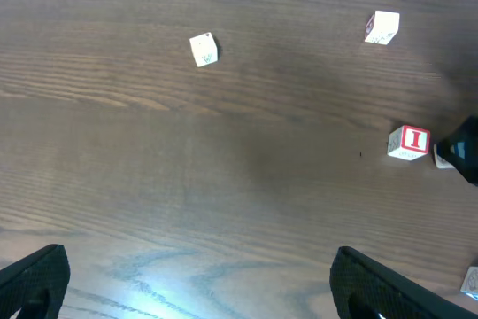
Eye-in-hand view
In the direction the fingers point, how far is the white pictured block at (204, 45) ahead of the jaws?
350 millimeters
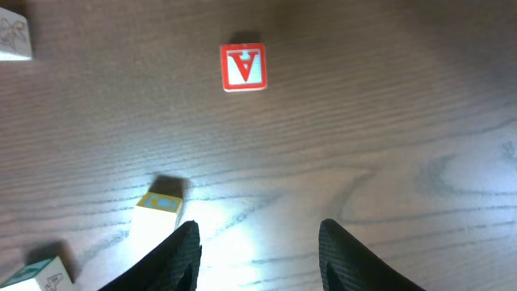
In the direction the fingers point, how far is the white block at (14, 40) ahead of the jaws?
116 millimeters
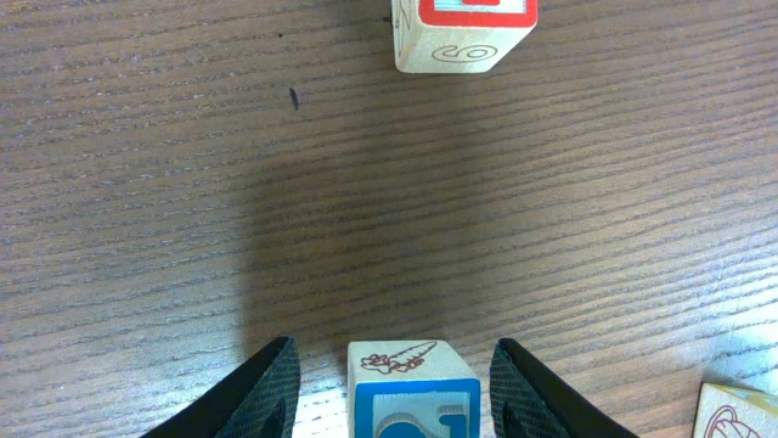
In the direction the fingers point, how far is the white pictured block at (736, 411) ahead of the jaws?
13 millimeters
